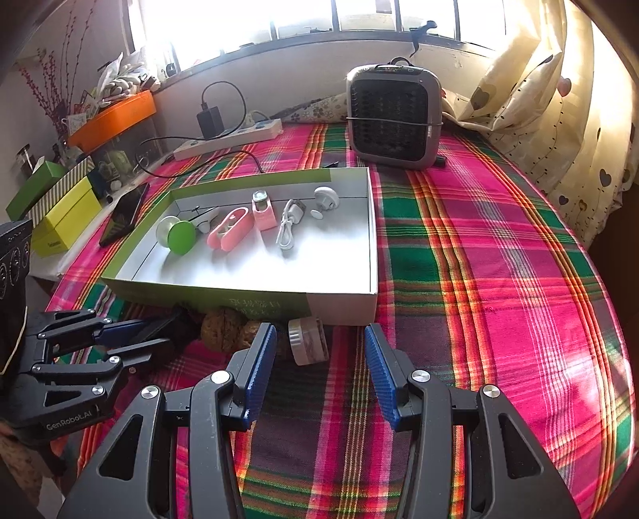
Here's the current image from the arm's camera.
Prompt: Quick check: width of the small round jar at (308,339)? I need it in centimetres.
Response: 2.0 cm

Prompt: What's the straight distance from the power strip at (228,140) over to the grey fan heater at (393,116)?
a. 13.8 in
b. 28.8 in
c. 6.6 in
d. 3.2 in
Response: a

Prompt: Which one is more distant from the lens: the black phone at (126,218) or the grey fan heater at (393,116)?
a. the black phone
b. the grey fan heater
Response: a

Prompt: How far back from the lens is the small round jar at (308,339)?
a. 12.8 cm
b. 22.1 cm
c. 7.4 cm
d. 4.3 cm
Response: a

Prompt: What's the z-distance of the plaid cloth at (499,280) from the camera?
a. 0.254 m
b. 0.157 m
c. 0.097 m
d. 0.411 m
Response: b

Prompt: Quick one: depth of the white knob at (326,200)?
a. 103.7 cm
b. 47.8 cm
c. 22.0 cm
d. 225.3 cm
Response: c

